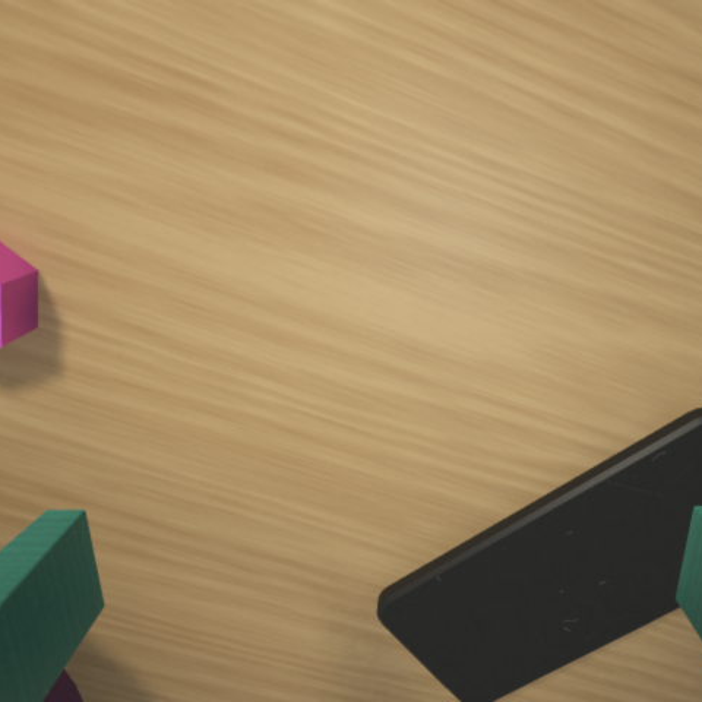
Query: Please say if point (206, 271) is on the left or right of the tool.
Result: Left.
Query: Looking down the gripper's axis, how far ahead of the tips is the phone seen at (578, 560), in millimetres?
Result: 82mm.
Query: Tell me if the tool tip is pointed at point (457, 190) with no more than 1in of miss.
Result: No.
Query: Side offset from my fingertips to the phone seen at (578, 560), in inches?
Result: Right by 2.5in.
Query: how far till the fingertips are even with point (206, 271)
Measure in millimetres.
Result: 87mm.
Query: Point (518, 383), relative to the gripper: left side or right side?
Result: Right.
